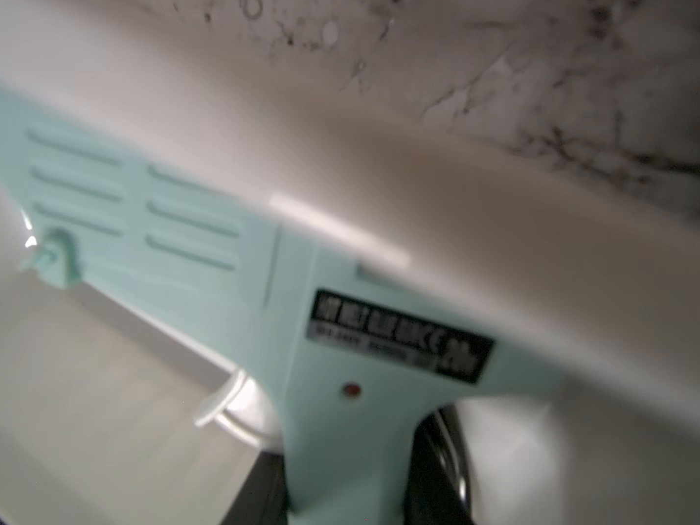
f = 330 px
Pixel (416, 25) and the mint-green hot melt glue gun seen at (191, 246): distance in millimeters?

About 60 mm.

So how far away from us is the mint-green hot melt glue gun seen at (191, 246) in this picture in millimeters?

About 54 mm.

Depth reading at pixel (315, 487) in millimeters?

About 71 mm.

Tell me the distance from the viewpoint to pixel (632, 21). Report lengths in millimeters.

About 55 mm.

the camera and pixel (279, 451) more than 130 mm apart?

No.

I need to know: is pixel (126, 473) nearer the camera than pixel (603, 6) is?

No.

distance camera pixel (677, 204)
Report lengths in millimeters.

About 63 mm.

